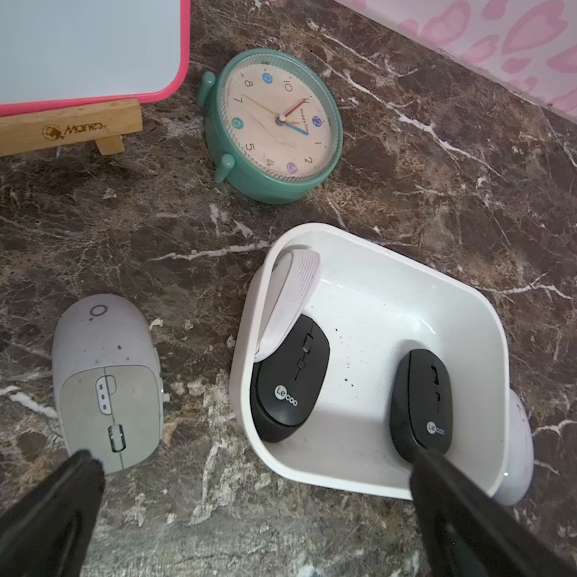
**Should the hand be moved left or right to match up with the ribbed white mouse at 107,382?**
left

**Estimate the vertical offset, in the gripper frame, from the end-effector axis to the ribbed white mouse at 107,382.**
down by 53 millimetres

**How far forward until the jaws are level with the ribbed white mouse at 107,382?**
90 millimetres

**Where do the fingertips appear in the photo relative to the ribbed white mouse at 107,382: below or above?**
below

